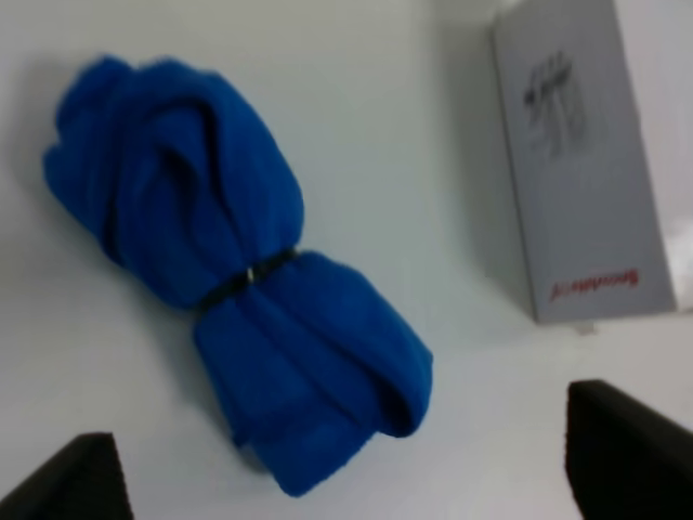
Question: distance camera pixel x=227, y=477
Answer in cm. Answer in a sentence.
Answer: In this image, the depth of pixel x=227, y=477 is roughly 23.2 cm.

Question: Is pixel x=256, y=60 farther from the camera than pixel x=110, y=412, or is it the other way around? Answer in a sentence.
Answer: Of pixel x=256, y=60 and pixel x=110, y=412, the camera is farther from pixel x=256, y=60.

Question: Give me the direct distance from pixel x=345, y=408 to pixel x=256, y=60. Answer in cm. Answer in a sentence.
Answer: Measured point to point, pixel x=345, y=408 and pixel x=256, y=60 are 14.8 cm apart.

